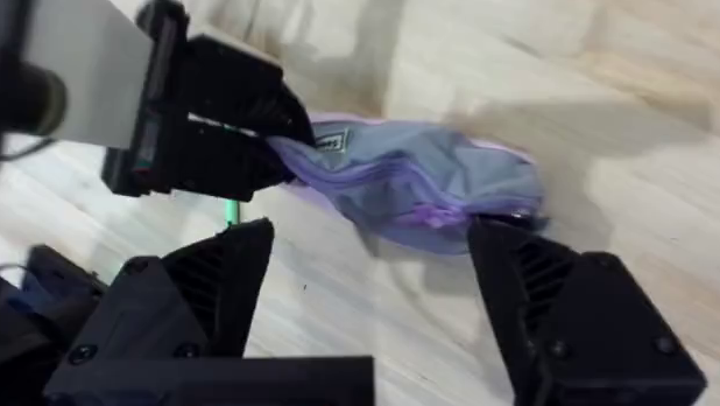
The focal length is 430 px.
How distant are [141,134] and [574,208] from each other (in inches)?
11.56

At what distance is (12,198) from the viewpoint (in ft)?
1.57

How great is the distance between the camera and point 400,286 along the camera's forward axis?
368 millimetres

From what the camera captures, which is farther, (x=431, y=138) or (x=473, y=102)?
(x=473, y=102)

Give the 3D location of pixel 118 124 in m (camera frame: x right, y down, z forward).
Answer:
(-0.112, -0.037, 0.199)

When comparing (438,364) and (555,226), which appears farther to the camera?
(438,364)

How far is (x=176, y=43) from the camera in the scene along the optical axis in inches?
8.62

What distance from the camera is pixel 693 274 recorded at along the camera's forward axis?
30.4cm

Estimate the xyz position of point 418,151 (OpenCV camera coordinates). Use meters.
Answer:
(0.037, -0.033, 0.266)

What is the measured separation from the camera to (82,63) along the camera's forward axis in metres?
0.16

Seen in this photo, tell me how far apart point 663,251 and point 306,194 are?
281mm

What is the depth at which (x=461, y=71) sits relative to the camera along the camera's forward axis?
0.33 metres

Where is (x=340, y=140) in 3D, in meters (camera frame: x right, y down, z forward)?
(-0.013, -0.044, 0.298)

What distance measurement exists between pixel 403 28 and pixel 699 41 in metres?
0.20

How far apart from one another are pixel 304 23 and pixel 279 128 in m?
0.12

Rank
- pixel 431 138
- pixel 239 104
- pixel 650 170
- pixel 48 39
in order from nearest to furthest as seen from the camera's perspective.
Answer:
pixel 48 39 < pixel 239 104 < pixel 431 138 < pixel 650 170

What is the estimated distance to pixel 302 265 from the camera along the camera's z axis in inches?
15.41

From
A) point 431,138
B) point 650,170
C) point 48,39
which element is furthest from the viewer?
point 650,170

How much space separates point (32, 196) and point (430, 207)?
0.45 meters

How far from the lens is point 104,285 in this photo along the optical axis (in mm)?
458

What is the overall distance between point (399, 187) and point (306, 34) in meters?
0.17

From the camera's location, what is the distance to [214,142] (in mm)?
252

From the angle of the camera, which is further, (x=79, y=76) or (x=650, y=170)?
(x=650, y=170)
